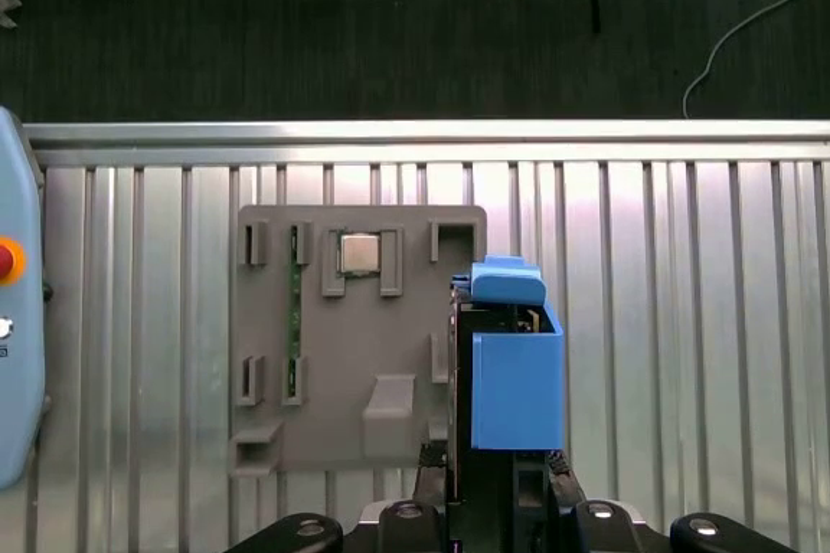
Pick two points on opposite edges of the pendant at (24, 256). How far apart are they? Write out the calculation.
Actual size ~ 26.3 cm
Opposite edges: (24, 131), (24, 474)
Size in pixels = 474 - 131 = 343 px
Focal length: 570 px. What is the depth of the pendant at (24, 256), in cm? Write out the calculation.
Distance = focal length * actual size / size in pixels = 570 * 26.3 / 343 = 43.7 cm
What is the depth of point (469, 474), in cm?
12.7
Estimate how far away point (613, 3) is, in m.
1.375
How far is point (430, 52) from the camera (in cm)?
133.1
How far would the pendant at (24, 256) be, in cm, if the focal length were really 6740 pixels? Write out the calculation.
Distance = focal length * actual size / size in pixels = 6740 * 26.3 / 343 = 516.8 cm
